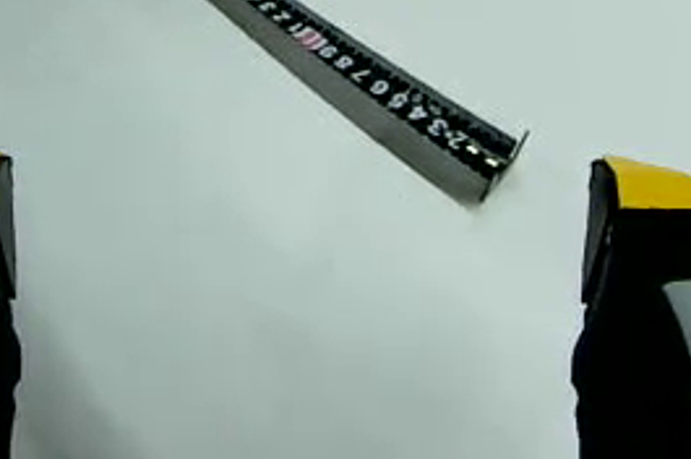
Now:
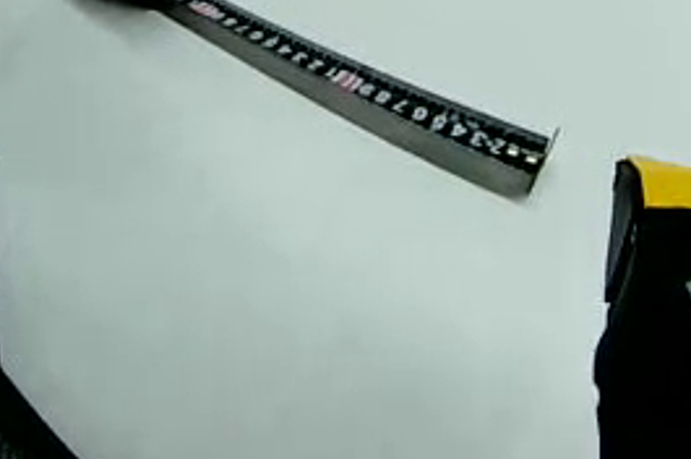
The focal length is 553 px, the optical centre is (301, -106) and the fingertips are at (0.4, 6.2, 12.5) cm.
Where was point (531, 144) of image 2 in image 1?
[496, 144]
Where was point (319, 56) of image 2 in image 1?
[287, 7]
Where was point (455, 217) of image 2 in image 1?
[410, 214]
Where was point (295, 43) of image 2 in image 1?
out of view
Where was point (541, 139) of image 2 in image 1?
[507, 141]
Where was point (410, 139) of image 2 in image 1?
[367, 118]
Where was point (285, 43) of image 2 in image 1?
out of view
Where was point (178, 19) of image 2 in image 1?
out of view
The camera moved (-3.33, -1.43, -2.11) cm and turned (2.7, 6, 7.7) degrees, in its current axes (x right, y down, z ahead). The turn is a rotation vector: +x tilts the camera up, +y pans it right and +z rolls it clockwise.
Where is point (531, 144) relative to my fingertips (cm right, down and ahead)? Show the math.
Same point in image 1: (496, 144)
Lens distortion: too large to triangulate
Estimated depth ≈ 20.8 cm
Right of the camera ≈ 10.0 cm
Down from the camera ≈ 10.9 cm
Offset = (right, down, depth) - fingertips = (10.0, 10.9, 20.8) - (0.4, 6.2, 12.5) = (9.6, 4.7, 8.3) cm
Would the fingertips close on that exact spot? no
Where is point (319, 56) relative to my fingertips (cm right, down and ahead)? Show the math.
Same point in image 1: (287, 7)
Lens distortion: small
With the camera's turn undone = (287, 7) rotated by (-2.7, -6, -7.7) degrees = (246, 40)
Shift in x = 246 - 319 = -73 px
Pixels from centre = 246 - 301 = -55 px
Depth = (focal length · move right - pixels from centre · move ahead) / shift = (553 · (-3.33) - (-55) · (-2.11)) / (-73) = (-1841.49 - 116.05) / (-73) = -1957.54 / (-73) = 26.8 cm
Right of the camera ≈ 0.9 cm
Down from the camera ≈ 8.1 cm
Offset = (right, down, depth) - fingertips = (0.9, 8.1, 26.8) - (0.4, 6.2, 12.5) = (0.5, 1.9, 14.3) cm
Would the fingertips close on that exact spot? no
